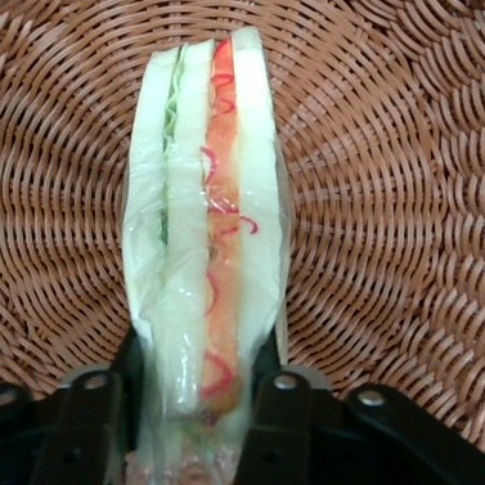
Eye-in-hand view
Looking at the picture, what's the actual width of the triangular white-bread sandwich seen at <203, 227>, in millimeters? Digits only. 48
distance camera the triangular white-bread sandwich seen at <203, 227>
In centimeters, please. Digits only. 14.5
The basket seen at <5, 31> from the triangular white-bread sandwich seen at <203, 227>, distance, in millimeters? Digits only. 137
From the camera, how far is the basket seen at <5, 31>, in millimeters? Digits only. 213
